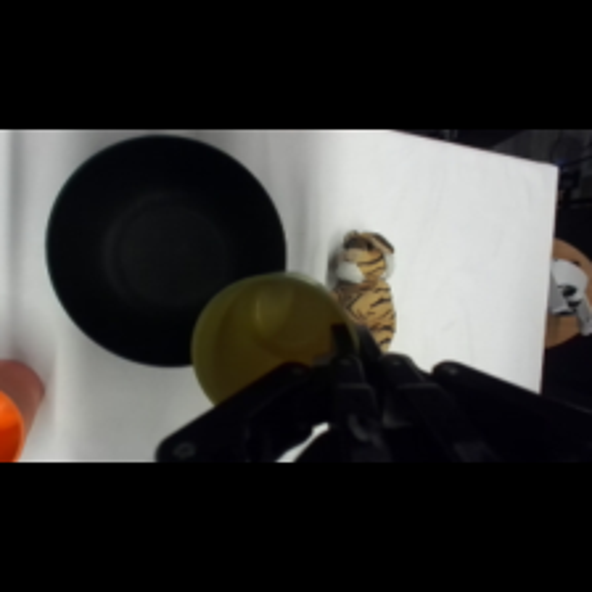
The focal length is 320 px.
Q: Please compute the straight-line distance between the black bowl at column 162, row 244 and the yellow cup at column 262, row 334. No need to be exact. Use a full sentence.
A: The real-world distance between the black bowl at column 162, row 244 and the yellow cup at column 262, row 334 is approximately 153 millimeters.
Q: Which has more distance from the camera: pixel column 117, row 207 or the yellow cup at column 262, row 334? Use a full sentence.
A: Seen from the camera, of the yellow cup at column 262, row 334 and pixel column 117, row 207 the further one is pixel column 117, row 207.
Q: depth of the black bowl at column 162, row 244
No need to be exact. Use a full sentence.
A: The distance between the lens and the black bowl at column 162, row 244 is 297 millimeters.
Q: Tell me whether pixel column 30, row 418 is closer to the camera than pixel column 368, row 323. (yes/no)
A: Yes
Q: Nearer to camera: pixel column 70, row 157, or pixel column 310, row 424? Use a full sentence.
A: In this photo, of pixel column 70, row 157 and pixel column 310, row 424, the one closer to the camera is pixel column 310, row 424.
